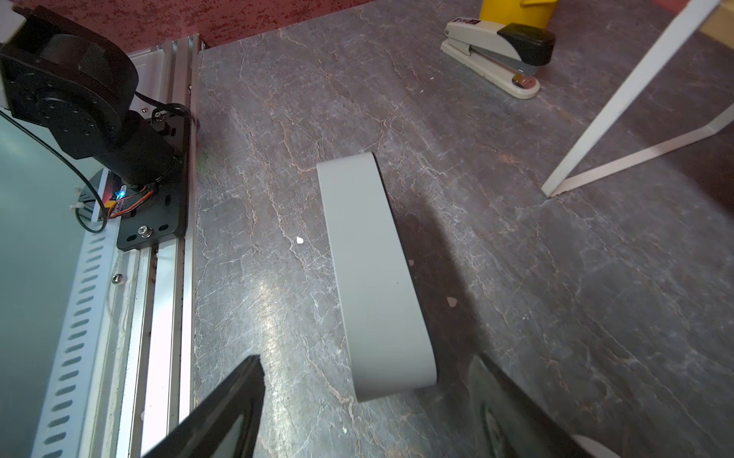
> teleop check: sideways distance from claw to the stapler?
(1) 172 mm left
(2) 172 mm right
(2)
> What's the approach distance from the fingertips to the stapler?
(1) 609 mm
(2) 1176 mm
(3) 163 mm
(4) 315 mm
(4)
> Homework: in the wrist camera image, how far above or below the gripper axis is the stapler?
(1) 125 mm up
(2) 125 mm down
(1)
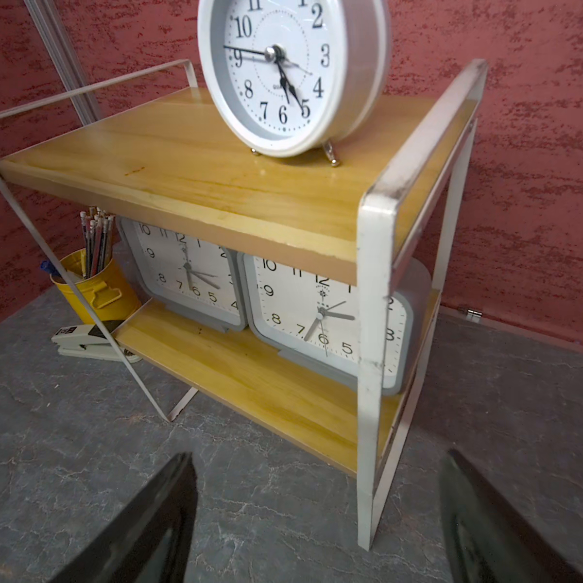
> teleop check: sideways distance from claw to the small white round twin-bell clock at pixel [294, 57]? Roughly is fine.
10 mm left
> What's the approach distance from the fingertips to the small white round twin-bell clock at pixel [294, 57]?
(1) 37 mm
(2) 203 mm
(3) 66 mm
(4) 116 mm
(4)
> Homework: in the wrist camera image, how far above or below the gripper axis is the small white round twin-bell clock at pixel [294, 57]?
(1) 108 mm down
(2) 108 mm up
(2)
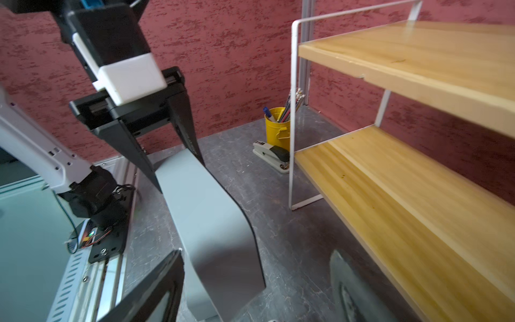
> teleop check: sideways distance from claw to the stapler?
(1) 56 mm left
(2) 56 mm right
(2)
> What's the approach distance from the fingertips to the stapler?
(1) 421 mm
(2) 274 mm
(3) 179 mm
(1)
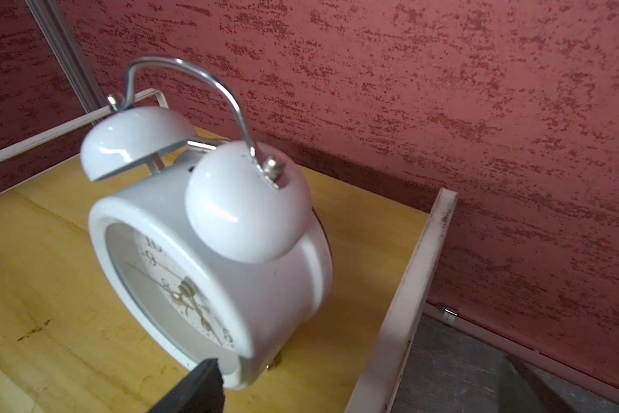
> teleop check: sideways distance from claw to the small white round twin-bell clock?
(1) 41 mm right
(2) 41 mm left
(2)
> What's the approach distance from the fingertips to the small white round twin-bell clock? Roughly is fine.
9 mm
